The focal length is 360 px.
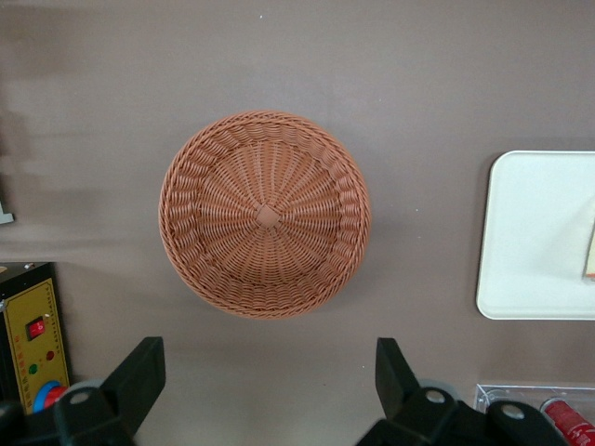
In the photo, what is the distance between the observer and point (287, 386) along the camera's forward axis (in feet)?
2.01

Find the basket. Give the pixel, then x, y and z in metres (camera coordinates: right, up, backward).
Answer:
(265, 214), at (-0.052, 0.021, -0.542)

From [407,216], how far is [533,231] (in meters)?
0.20

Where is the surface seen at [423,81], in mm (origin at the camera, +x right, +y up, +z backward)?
(176, 209, -512)

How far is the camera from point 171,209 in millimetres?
504

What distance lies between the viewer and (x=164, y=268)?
57.2 cm

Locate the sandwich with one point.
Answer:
(589, 255)

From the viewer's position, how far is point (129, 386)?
0.12 metres

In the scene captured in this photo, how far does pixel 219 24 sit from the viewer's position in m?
0.50

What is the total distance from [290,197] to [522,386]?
1.661ft

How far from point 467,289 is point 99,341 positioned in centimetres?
60.9

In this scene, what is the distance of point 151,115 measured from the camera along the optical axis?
525 mm

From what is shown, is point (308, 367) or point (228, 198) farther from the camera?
point (308, 367)

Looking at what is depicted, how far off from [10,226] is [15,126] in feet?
0.50

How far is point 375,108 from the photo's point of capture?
520mm

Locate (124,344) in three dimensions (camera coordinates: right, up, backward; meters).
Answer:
(-0.294, -0.195, -0.599)

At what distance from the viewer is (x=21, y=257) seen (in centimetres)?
57.0

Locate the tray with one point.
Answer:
(530, 233)

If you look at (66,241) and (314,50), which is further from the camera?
(66,241)
